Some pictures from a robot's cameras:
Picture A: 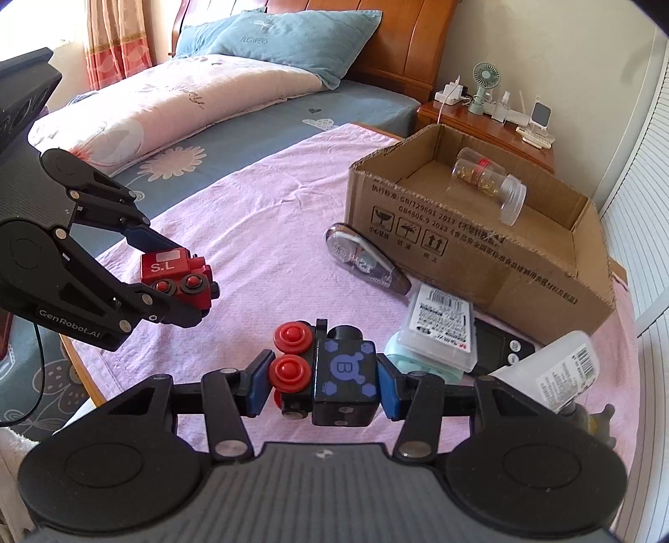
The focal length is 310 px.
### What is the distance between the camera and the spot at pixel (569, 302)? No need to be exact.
About 183 millimeters

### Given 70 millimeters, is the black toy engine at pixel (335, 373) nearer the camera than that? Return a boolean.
False

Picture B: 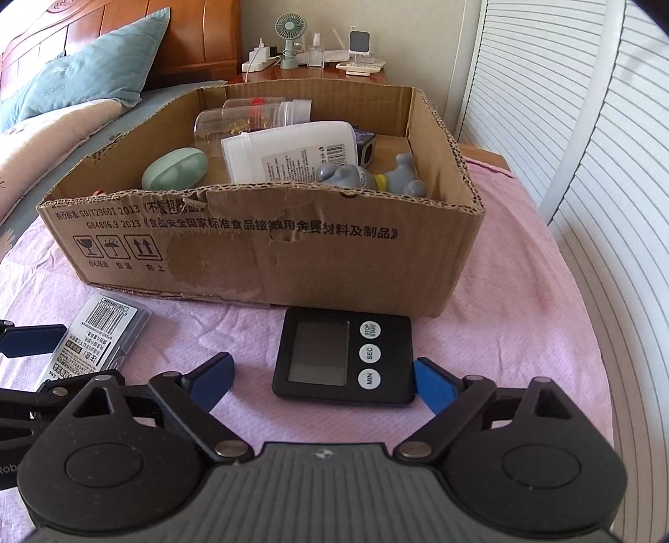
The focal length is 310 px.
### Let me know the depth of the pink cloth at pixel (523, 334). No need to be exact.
About 164 millimeters

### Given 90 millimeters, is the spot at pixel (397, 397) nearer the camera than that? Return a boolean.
False

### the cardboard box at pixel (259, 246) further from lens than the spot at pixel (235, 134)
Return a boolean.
False

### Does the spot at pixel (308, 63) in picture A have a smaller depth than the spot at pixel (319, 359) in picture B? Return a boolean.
False

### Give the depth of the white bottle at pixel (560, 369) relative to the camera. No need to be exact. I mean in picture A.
About 139 millimeters

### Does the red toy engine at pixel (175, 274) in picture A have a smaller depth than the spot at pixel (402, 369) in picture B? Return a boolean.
False

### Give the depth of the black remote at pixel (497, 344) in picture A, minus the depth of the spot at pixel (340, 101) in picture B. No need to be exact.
-70 millimeters

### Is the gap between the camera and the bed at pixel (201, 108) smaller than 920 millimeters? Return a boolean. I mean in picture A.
True

